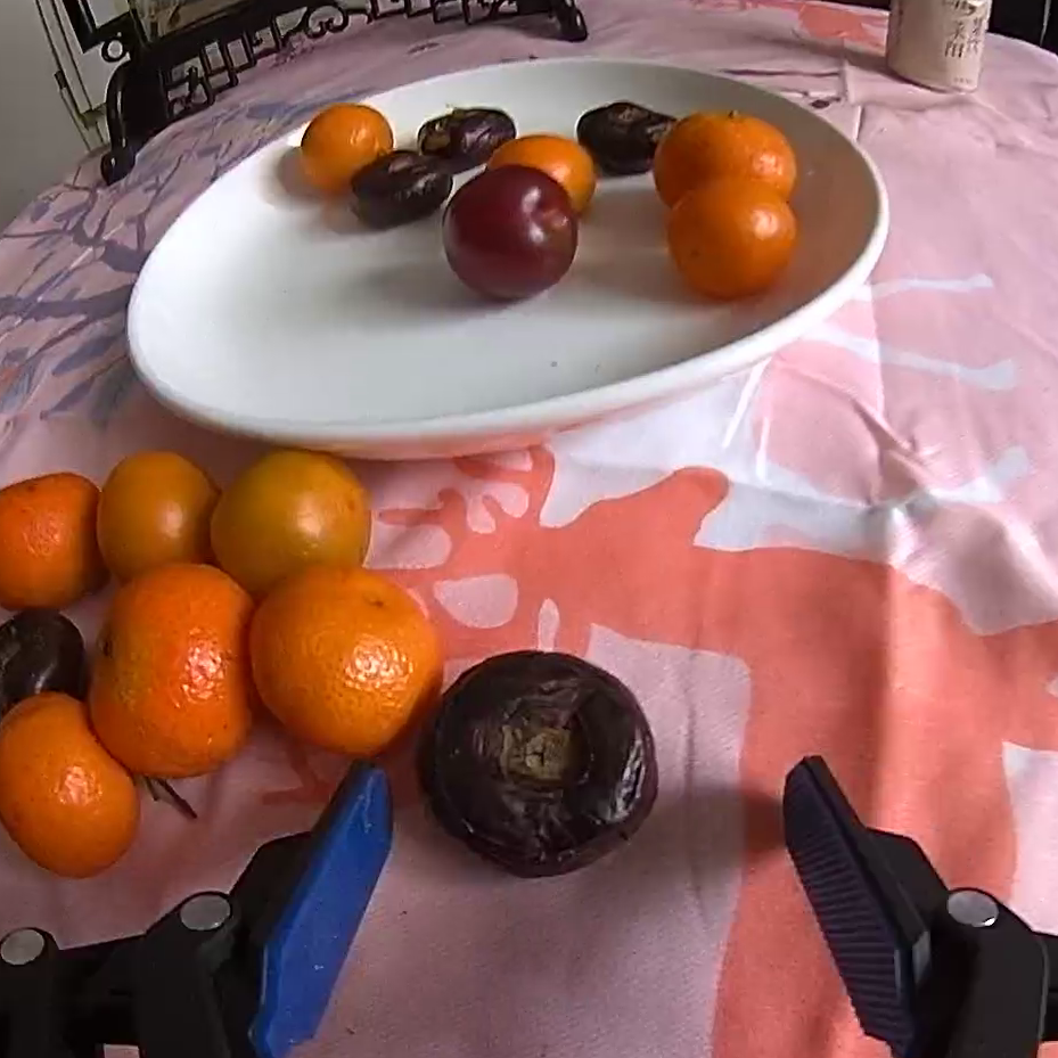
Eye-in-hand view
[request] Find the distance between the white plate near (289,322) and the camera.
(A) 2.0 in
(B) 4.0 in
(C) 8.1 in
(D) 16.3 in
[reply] C
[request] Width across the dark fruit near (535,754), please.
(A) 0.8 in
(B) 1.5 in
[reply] B
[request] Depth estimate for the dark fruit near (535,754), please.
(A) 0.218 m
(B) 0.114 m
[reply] B
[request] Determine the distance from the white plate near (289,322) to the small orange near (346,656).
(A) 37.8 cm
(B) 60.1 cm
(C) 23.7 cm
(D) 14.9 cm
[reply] D
